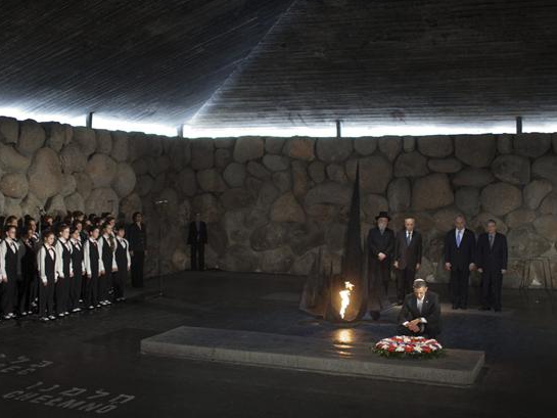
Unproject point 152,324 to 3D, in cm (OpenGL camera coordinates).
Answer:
(-187, -171, -1111)

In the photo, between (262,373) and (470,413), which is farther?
(262,373)

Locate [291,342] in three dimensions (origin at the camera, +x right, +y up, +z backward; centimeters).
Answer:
(16, -165, -928)

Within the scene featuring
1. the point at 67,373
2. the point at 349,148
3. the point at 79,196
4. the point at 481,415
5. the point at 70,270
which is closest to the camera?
the point at 481,415

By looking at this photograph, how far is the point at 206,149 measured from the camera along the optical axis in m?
17.9

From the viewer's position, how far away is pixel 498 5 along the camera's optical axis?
37.7ft

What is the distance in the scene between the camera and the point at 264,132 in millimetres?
18163

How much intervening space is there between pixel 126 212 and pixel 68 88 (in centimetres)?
338

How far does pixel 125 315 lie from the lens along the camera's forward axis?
11872 millimetres

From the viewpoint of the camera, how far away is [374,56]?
13.6 meters

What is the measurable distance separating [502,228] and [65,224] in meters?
8.65

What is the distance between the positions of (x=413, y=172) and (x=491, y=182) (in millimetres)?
1603

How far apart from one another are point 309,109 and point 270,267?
379cm

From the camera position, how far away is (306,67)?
14558mm

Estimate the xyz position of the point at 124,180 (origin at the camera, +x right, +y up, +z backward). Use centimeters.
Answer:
(-318, 59, -1539)

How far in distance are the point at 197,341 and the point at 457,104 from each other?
8367mm

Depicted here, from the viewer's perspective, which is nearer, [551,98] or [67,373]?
[67,373]

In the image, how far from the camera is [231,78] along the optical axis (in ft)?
52.0

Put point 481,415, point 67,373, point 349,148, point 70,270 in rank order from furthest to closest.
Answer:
point 349,148, point 70,270, point 67,373, point 481,415

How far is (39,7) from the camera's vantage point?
948 centimetres

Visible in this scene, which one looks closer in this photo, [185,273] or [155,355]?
[155,355]

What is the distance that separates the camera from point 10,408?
6952mm

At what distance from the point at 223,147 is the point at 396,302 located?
6137 millimetres
